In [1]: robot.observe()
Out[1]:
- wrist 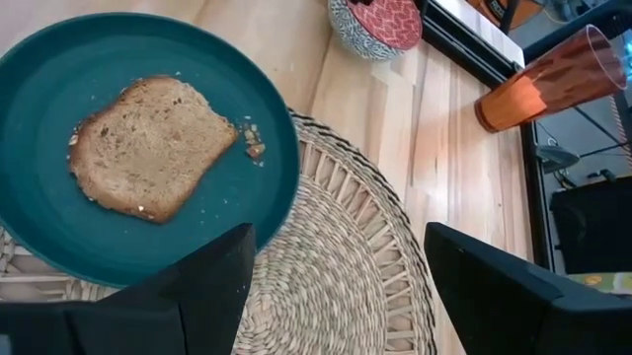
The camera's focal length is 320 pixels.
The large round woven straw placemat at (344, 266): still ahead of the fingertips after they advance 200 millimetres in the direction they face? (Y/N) N
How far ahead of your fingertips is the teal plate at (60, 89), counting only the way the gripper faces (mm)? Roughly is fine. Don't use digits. one hundred seventeen millimetres
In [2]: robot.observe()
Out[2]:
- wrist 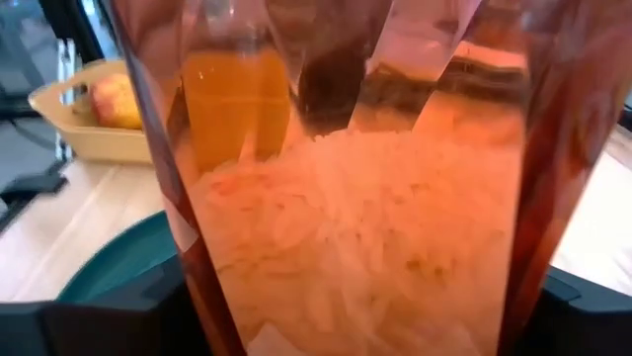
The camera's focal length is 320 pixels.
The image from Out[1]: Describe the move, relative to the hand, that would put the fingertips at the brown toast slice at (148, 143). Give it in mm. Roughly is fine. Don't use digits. one hundred twenty-seven millimetres left, then one millimetre up, then one hundred twenty-two millimetres forward
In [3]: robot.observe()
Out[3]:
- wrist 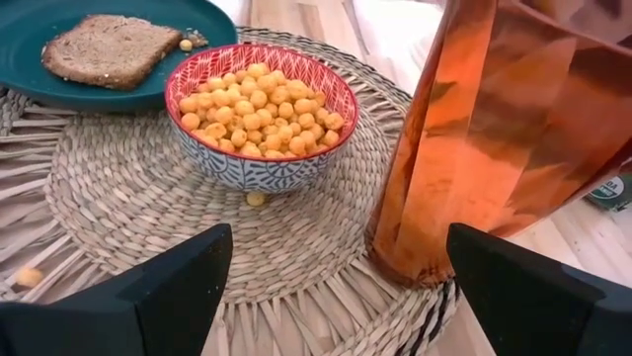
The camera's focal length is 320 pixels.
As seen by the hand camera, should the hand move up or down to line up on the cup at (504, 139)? up
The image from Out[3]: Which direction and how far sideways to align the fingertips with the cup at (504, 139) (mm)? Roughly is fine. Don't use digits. fifty-seven millimetres right
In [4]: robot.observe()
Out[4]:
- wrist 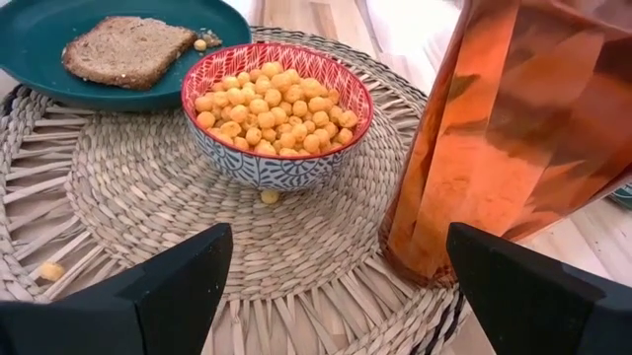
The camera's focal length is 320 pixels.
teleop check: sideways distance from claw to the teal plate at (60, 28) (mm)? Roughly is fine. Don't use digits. two hundred thirty-five millimetres left
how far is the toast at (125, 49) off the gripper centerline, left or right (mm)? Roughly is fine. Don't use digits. one hundred seventy-five millimetres left
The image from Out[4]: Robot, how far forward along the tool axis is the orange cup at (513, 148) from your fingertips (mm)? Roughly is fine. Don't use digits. sixteen millimetres
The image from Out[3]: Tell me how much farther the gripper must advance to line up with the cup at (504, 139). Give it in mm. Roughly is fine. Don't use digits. sixteen millimetres
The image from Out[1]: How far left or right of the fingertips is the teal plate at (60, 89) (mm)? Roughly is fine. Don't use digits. one hundred seventy-five millimetres left
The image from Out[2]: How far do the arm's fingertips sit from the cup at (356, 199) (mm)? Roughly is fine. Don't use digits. fifty millimetres
